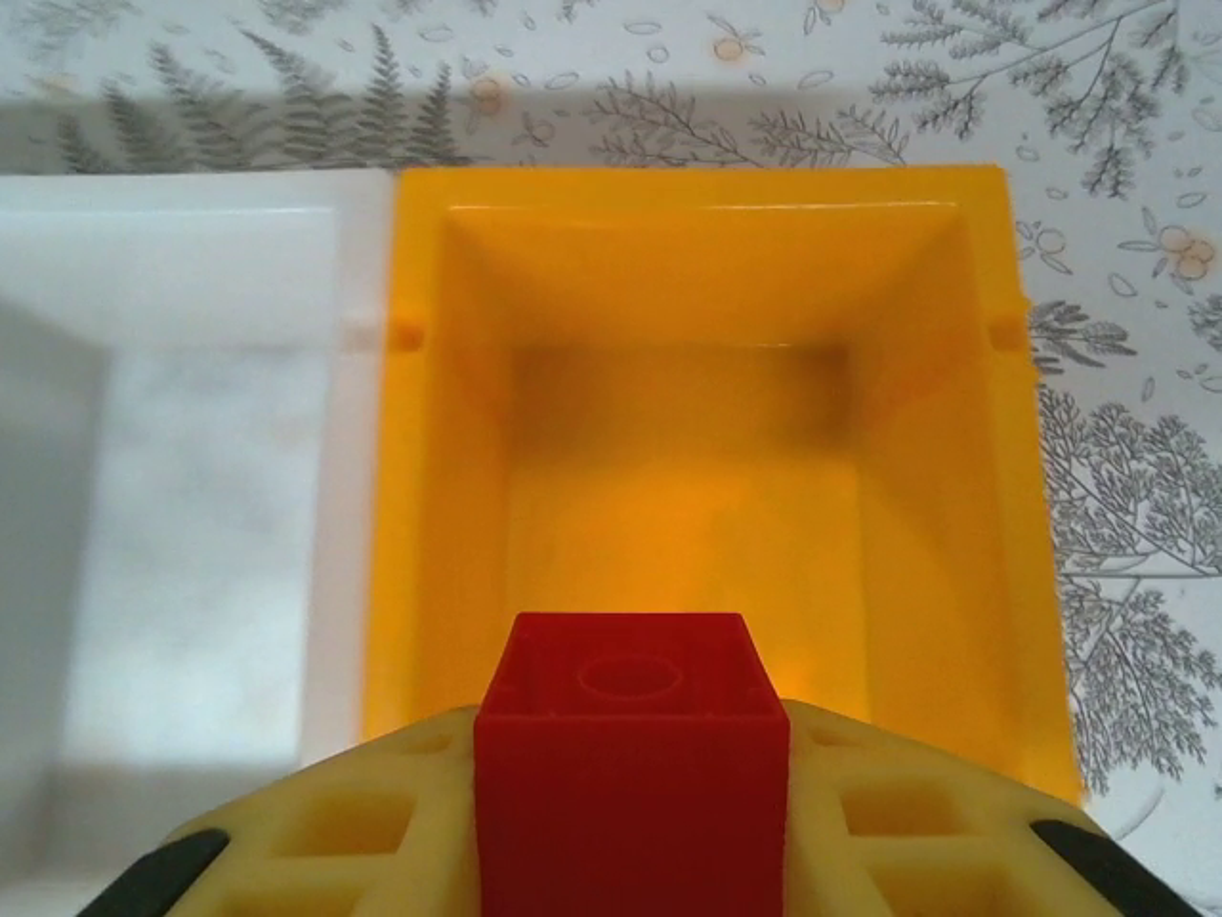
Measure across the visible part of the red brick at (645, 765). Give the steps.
Physical size ≈ 2.6 cm
Endpoints: (476, 765), (787, 765)
Size in pixels = 787 − 476 = 311 px
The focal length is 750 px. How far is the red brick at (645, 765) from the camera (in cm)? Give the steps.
Distance from the camera = focal length × physical size / size in pixels = 750 × 2.6 / 311 = 6.3 cm
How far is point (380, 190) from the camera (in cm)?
14.4
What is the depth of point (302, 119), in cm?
23.7
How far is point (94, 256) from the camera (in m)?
0.16
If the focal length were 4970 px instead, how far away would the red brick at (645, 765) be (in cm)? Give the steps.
Distance from the camera = focal length × physical size / size in pixels = 4970 × 2.6 / 311 = 41.5 cm
